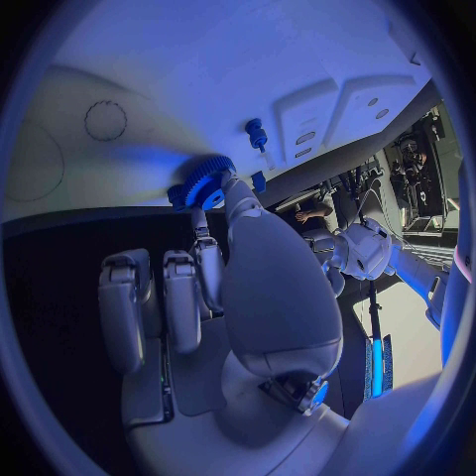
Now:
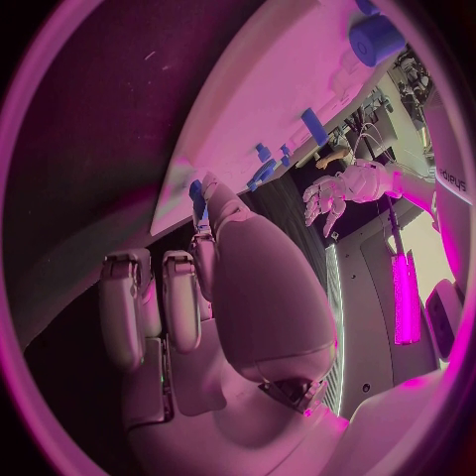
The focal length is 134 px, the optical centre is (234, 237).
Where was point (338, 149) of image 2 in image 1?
[321, 207]
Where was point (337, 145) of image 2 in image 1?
[321, 202]
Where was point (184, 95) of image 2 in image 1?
out of view
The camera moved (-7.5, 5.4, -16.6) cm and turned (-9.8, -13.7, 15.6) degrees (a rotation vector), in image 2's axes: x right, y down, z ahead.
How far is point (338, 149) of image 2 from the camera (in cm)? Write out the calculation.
In image 1: (321, 207)
Lens distortion: too large to triangulate
Depth by eye ≈ 117.1 cm
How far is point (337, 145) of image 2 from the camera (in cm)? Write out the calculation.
In image 1: (321, 202)
Lens distortion: too large to triangulate
Depth by eye ≈ 114.9 cm
